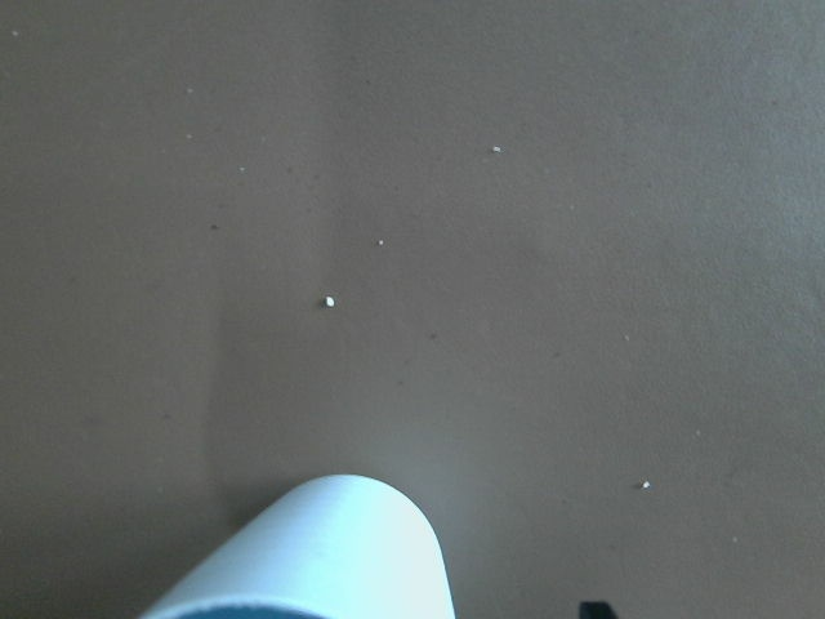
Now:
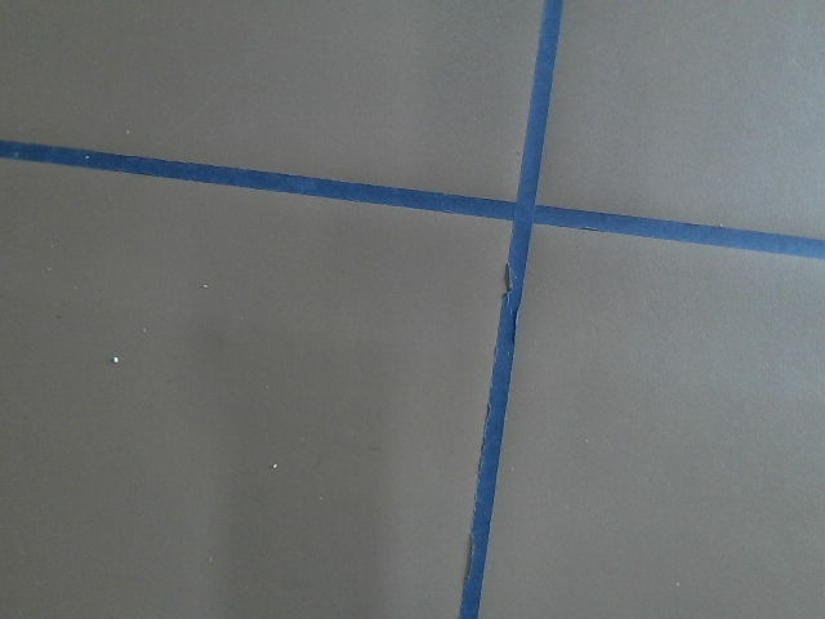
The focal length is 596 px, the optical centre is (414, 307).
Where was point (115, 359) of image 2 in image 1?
[328, 300]
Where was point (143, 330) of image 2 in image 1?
[379, 244]
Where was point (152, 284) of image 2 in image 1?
[392, 153]
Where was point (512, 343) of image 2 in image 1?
out of view
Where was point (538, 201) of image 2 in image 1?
out of view
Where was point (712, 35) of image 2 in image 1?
out of view
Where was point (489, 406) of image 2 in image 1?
out of view
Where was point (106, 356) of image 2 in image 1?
[311, 297]
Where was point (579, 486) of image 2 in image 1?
out of view
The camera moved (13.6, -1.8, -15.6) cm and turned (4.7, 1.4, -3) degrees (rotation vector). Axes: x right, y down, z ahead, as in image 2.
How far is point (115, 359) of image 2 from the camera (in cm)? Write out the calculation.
In image 1: (328, 300)
Lens distortion: small
Corrected for the turn = (328, 300) rotated by (-4.7, -1.4, 3) degrees = (312, 344)
Parallax in x = 312 - 115 = 197 px
Pixels from centre = 312 - 414 = -102 px
Depth = (focal length × move right - pixels from centre × move ahead) / parallax = (596 × 13.6 - (-102) × (-15.6)) / 197 = (8105.6 - 1591.2) / 197 = 6514.4 / 197 = 33.1 cm
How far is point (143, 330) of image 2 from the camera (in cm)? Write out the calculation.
In image 1: (379, 244)
Lens distortion: small
Corrected for the turn = (379, 244) rotated by (-4.7, -1.4, 3) degrees = (367, 291)
Parallax in x = 367 - 143 = 224 px
Pixels from centre = 367 - 414 = -47 px
Depth = (focal length × move right - pixels from centre × move ahead) / parallax = (596 × 13.6 - (-47) × (-15.6)) / 224 = (8105.6 - 733.2) / 224 = 7372.4 / 224 = 32.9 cm
